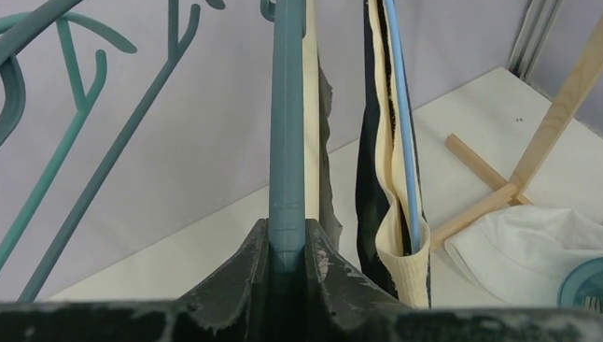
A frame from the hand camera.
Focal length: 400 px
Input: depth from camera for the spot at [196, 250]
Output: Roughly 62.6 centimeters.
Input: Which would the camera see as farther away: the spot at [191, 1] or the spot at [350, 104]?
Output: The spot at [350, 104].
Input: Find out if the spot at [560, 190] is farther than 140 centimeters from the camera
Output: No.
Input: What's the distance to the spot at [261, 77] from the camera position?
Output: Roughly 52.7 centimeters.
